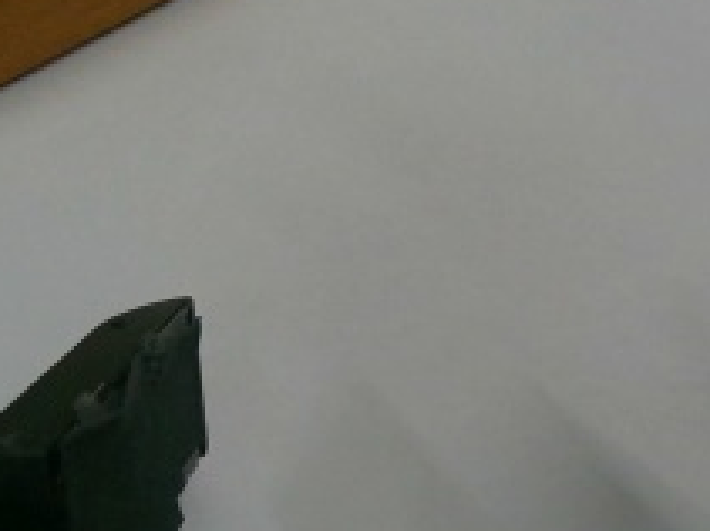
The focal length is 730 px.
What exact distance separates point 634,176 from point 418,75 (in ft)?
0.18

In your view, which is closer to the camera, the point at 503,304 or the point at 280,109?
the point at 503,304

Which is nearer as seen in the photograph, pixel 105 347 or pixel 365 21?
pixel 105 347

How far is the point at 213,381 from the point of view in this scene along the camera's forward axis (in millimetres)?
132

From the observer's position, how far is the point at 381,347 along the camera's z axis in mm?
135

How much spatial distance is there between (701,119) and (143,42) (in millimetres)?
132

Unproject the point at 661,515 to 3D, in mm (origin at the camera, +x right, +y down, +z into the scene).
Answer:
(52, 43, 119)

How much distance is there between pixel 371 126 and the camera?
0.17 metres

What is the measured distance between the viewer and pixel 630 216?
151 millimetres

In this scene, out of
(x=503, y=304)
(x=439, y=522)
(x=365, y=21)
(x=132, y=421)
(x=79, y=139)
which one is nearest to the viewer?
(x=132, y=421)

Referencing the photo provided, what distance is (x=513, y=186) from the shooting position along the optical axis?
0.15 meters

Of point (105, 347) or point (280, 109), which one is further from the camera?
point (280, 109)

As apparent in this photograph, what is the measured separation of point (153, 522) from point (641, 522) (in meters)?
0.08

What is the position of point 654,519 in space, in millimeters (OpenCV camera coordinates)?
(51, 43, 118)

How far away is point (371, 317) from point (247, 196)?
3.8 cm

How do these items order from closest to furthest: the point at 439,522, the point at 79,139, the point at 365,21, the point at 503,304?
the point at 439,522 → the point at 503,304 → the point at 79,139 → the point at 365,21

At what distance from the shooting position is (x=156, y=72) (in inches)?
6.80

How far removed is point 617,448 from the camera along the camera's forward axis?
0.12 meters

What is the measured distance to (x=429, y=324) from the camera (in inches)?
5.43

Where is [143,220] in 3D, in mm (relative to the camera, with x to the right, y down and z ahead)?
(-42, -9, 151)

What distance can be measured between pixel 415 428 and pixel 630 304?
50mm

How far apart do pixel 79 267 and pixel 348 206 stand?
2.10 inches

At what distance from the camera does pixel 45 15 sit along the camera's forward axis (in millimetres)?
165
